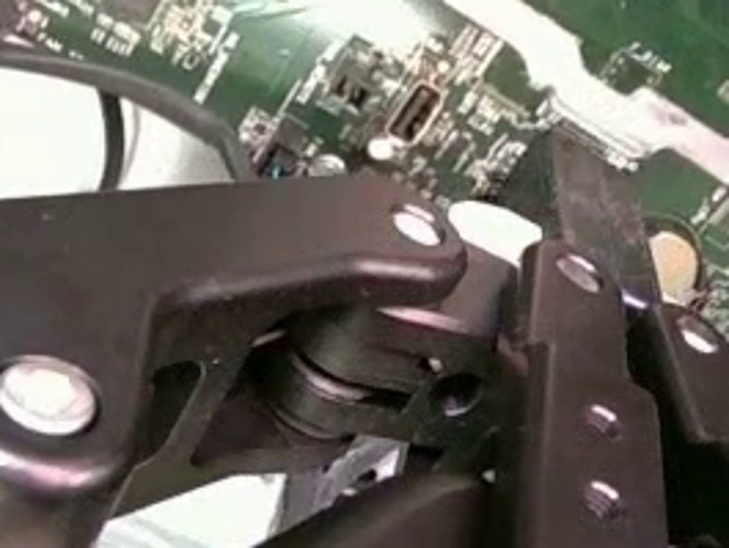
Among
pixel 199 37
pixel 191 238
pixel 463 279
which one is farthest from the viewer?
pixel 199 37

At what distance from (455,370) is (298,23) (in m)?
0.125

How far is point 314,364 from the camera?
11.1 cm

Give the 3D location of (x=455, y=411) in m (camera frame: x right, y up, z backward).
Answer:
(0.010, -0.014, -0.114)

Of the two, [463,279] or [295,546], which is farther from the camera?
[463,279]

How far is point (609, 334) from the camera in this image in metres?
0.109

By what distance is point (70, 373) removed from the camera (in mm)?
75

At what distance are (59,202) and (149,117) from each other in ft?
0.530

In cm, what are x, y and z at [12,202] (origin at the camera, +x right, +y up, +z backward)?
(-2.7, 0.6, -8.9)

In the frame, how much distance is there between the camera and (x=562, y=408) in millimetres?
91

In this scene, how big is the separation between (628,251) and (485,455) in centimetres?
4.9

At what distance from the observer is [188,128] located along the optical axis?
22.2 cm

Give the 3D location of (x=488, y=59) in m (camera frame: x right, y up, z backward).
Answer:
(0.025, 0.044, -0.221)

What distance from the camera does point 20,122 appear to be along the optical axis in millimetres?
253

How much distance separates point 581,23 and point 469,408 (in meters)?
0.124

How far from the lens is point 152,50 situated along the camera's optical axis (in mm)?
228

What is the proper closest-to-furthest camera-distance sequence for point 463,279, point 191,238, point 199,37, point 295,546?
point 295,546 → point 191,238 → point 463,279 → point 199,37

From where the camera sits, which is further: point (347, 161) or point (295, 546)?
point (347, 161)

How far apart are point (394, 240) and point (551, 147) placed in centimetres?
5.2

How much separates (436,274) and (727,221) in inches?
5.56

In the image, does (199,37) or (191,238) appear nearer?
(191,238)

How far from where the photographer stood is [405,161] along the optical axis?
23.4 centimetres

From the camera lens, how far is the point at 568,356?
0.101m
